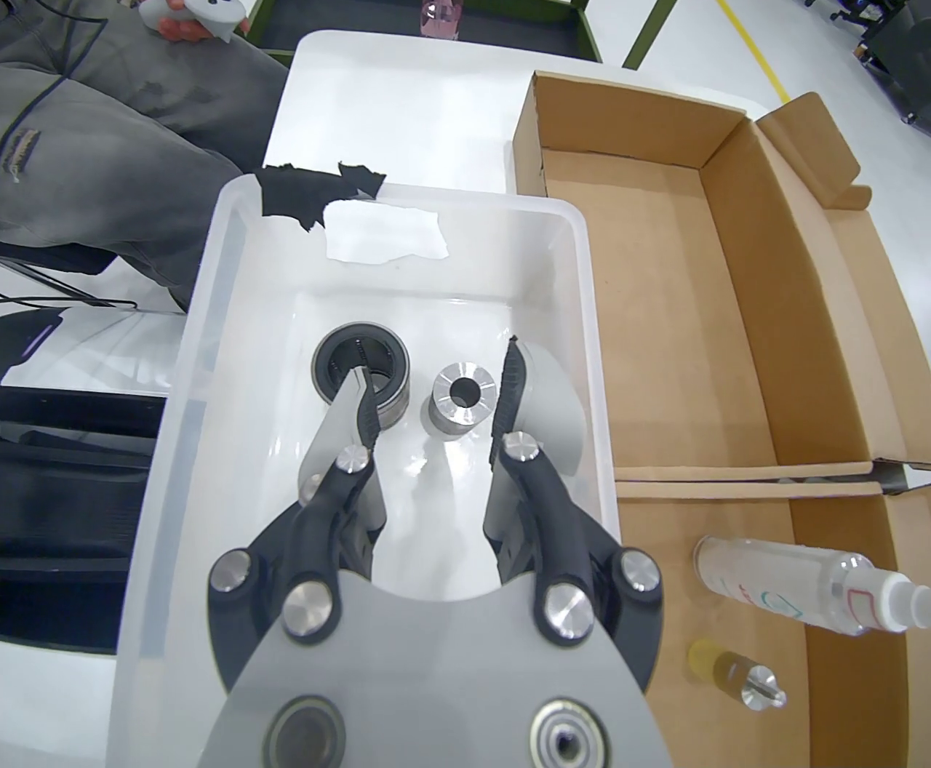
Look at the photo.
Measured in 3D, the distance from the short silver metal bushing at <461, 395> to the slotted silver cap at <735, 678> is 0.23 meters.
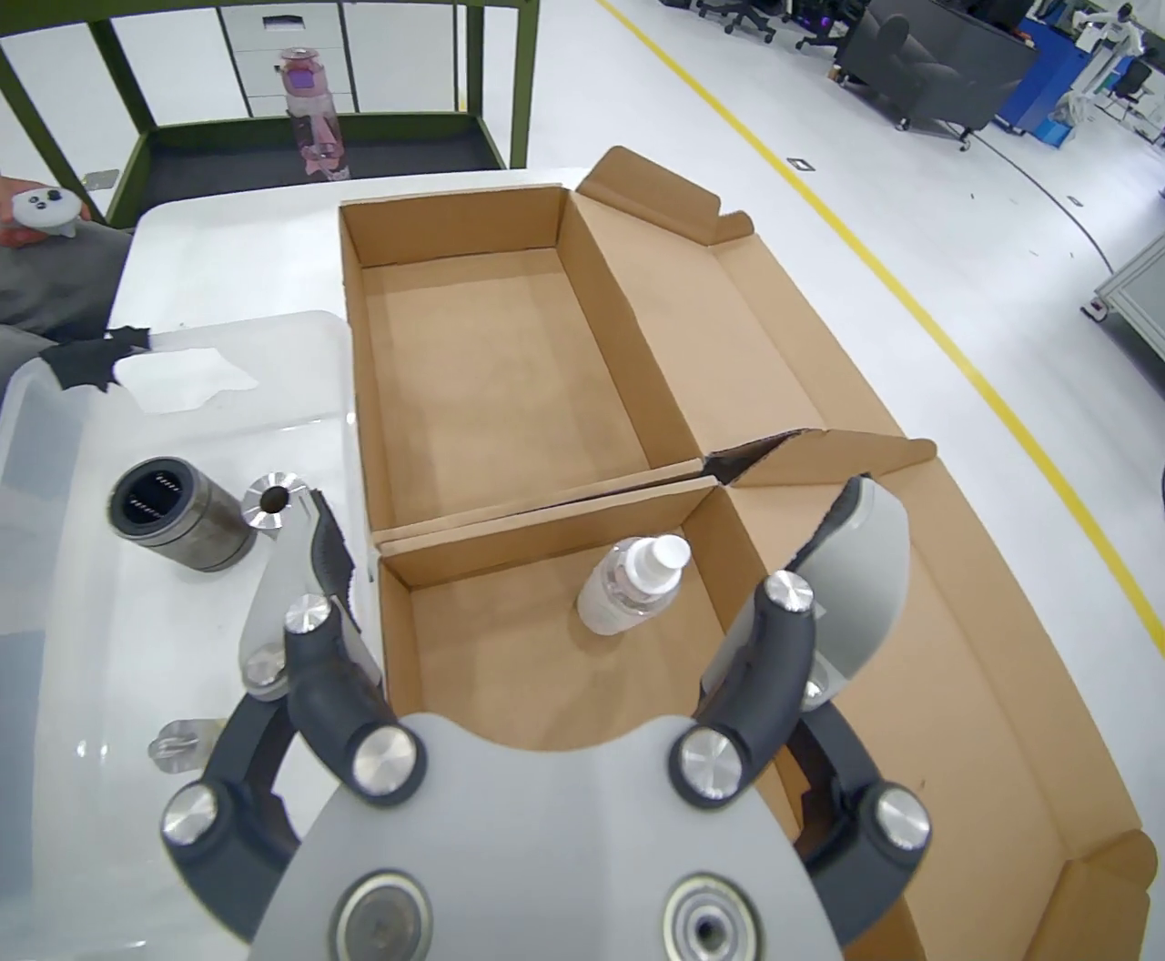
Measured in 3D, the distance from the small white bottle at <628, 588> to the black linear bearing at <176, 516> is 0.25 meters.
